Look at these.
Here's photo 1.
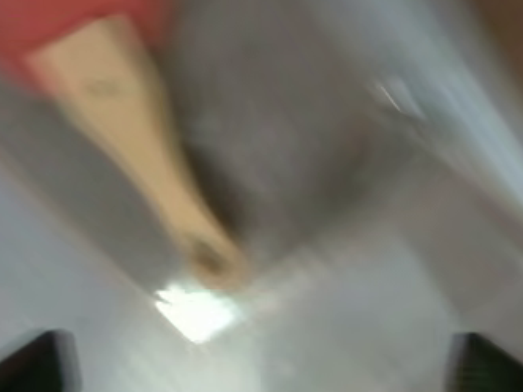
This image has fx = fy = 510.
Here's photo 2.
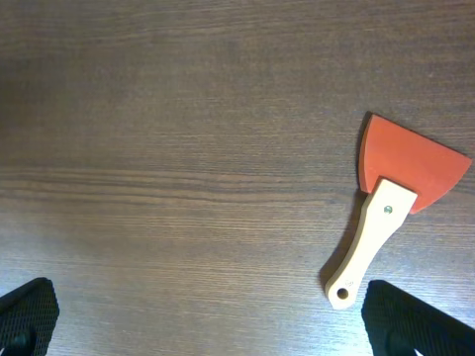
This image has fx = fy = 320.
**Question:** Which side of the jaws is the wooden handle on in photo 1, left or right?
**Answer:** Left

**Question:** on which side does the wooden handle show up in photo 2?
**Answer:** Right

